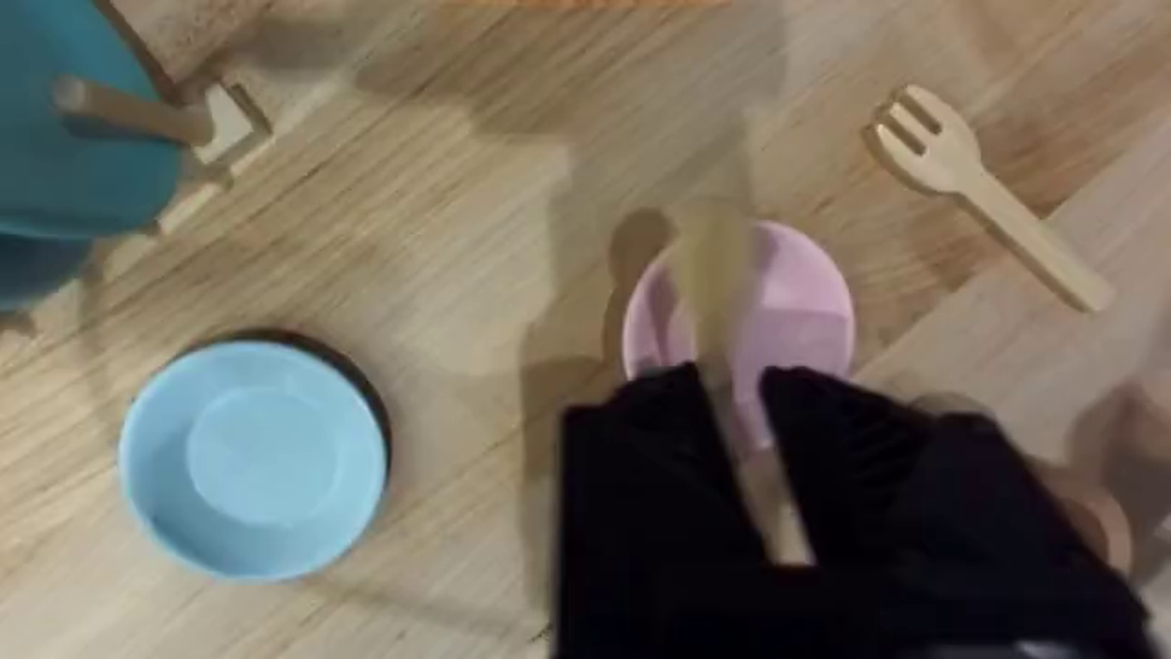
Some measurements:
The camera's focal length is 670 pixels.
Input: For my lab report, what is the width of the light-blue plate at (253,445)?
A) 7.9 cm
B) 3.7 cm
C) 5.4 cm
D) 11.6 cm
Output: A) 7.9 cm
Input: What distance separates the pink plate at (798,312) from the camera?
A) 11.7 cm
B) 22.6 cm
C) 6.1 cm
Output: B) 22.6 cm
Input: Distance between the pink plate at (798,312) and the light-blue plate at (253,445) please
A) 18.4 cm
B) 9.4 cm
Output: A) 18.4 cm
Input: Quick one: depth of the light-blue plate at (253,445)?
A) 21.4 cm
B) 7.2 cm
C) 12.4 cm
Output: A) 21.4 cm
